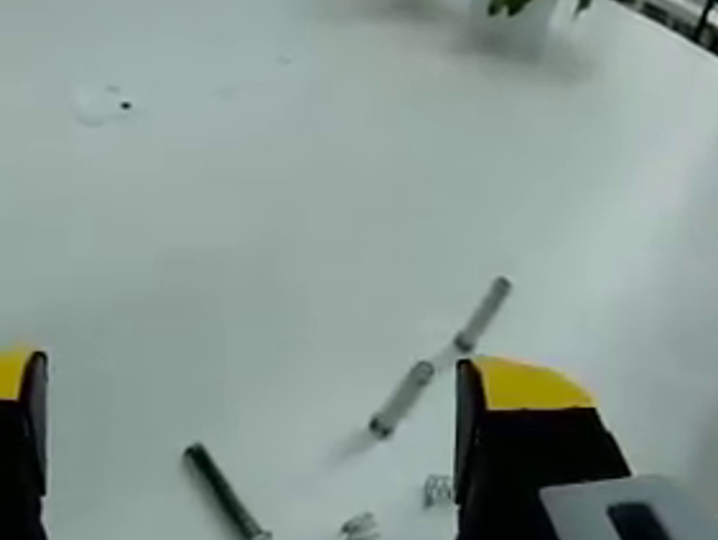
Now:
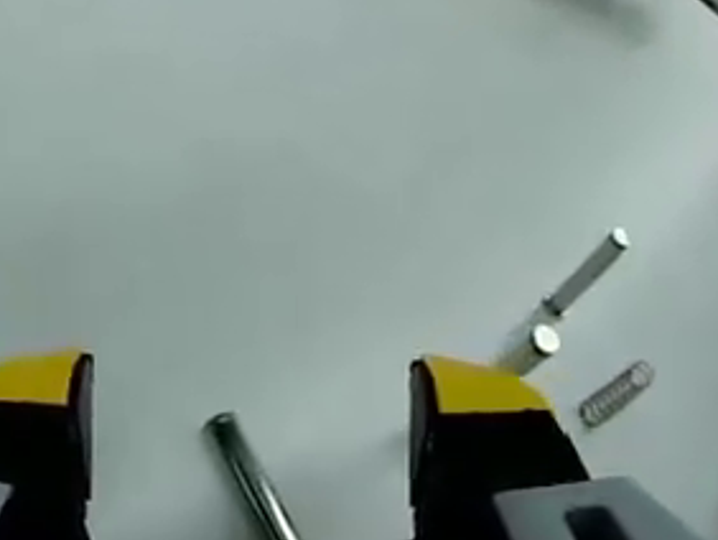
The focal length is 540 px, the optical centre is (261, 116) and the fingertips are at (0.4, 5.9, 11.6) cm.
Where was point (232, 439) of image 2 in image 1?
[205, 465]
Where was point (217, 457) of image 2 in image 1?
[196, 480]
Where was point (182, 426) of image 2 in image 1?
[164, 462]
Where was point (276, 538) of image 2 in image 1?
[240, 532]
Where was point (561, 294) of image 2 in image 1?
[470, 330]
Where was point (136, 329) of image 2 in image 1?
[127, 395]
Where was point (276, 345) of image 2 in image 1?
[236, 395]
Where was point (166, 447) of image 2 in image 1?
[157, 477]
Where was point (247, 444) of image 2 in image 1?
[218, 469]
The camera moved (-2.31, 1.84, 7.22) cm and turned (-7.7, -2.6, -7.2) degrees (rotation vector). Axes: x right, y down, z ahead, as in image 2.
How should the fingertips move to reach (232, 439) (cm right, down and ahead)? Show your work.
Same point in image 1: (205, 465)
Lens distortion: too large to triangulate
Depth by eye ≈ 15.4 cm
Right of the camera ≈ -0.9 cm
Down from the camera ≈ 10.6 cm
Offset = (right, down, depth) - fingertips = (-0.9, 10.6, 15.4) - (0.4, 5.9, 11.6) = (-1.3, 4.7, 3.8) cm
Between the fingers? no
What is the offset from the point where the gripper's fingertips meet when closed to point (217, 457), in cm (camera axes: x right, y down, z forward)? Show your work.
Same point in image 1: (196, 480)
Lens distortion: too large to triangulate
Depth by eye ≈ 15.6 cm
Right of the camera ≈ -1.5 cm
Down from the camera ≈ 11.5 cm
Offset = (right, down, depth) - fingertips = (-1.5, 11.5, 15.6) - (0.4, 5.9, 11.6) = (-1.9, 5.6, 4.0) cm
Between the fingers? no
